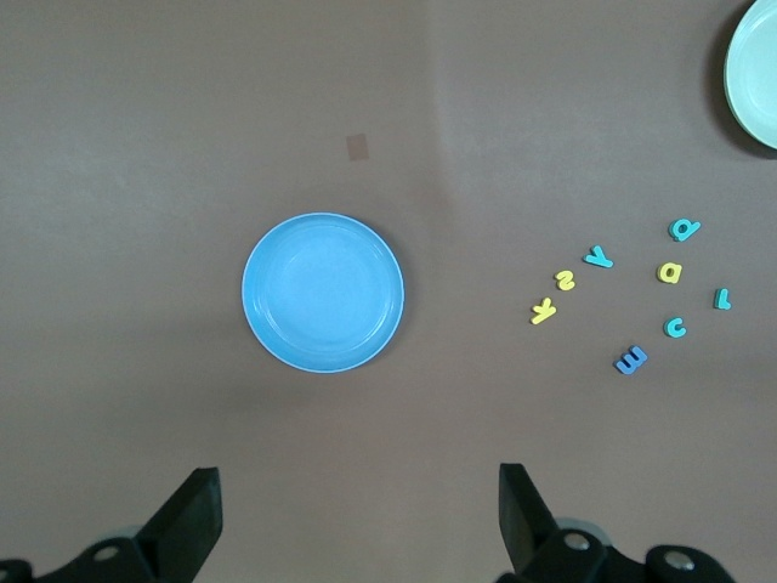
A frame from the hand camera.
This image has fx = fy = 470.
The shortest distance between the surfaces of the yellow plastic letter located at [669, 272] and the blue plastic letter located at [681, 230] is 27 mm.
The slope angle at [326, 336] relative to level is 4 degrees.
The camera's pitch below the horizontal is 82 degrees.
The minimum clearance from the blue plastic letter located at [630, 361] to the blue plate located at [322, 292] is 286 mm.
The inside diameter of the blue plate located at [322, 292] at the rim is 184 mm.
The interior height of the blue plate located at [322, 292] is 17 mm.
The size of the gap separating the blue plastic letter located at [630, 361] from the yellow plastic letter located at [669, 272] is 87 mm.
